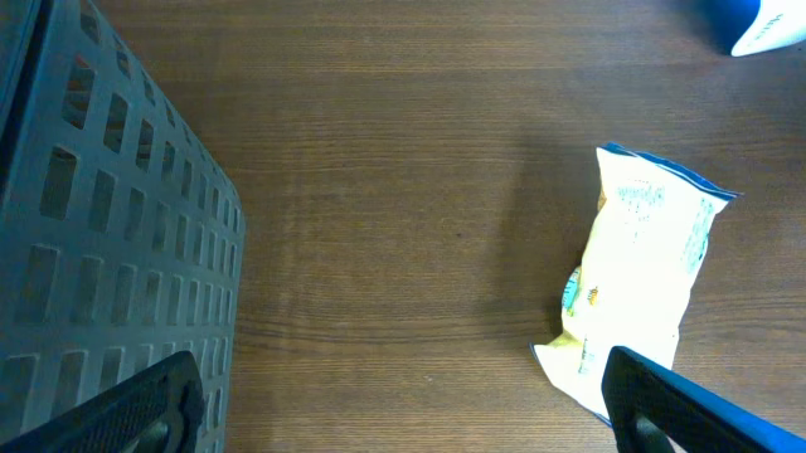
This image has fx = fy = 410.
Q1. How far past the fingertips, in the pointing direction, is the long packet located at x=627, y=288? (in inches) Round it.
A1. 7 inches ahead.

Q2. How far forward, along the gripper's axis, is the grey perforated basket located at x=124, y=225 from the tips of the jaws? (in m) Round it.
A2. About 0.10 meters along the axis.

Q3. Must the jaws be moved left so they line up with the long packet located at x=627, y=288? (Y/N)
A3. N

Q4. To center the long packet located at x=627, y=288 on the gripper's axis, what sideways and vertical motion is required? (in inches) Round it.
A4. The gripper should go 7 inches right and 4 inches down.

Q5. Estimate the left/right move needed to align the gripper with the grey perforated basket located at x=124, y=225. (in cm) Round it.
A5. That's 13 centimeters left.

